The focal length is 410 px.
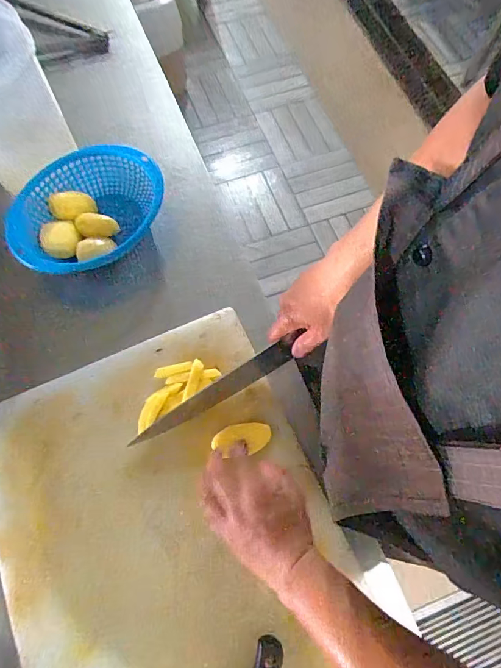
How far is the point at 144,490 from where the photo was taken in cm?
53.1

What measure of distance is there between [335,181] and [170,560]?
1.58 meters

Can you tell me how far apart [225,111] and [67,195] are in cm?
132.7

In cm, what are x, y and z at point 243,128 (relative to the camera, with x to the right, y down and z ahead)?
(-3.0, -88.6, 177.9)

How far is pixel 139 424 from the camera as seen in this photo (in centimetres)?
55.0

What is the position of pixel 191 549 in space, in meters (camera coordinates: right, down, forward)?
(-0.074, 0.268, 0.513)

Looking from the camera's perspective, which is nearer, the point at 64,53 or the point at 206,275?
the point at 64,53

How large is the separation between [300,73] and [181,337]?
1.88 m

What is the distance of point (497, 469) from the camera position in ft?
0.60

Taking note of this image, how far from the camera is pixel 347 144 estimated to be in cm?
182.5

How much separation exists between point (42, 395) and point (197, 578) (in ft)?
1.03

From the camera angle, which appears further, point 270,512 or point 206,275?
point 206,275

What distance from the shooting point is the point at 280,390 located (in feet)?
1.89

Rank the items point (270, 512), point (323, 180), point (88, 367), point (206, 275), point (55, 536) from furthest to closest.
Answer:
point (323, 180) → point (206, 275) → point (88, 367) → point (55, 536) → point (270, 512)

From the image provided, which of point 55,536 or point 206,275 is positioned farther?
point 206,275

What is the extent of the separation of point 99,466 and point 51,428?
0.274ft

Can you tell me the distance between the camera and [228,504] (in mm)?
445

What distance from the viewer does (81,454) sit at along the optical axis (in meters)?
0.54

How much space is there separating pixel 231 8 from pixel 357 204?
4.238 ft

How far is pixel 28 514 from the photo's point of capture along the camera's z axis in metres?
0.52

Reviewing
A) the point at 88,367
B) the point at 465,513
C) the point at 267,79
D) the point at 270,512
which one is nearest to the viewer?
the point at 465,513

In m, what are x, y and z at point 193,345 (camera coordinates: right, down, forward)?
(-0.082, 0.017, 0.597)

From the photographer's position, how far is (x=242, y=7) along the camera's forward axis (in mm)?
2107
